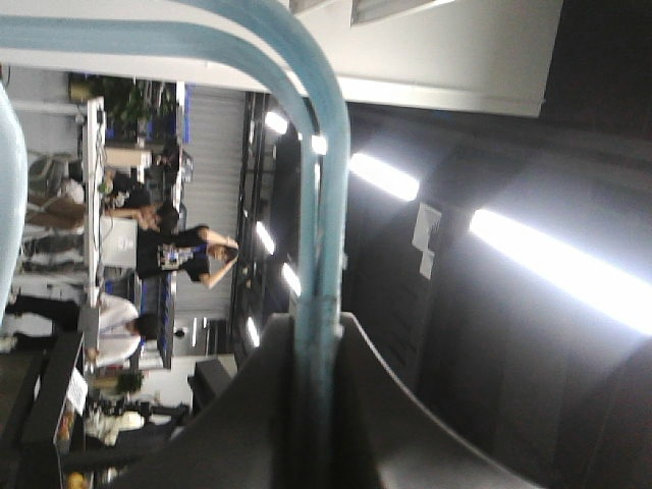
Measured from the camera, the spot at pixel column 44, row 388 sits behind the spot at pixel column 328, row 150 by 188.6 cm.
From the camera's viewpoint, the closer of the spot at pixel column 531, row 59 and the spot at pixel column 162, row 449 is the spot at pixel column 162, row 449.
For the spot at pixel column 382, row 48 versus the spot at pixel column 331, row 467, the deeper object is the spot at pixel column 382, row 48.
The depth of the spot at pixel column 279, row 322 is 10.9 cm.
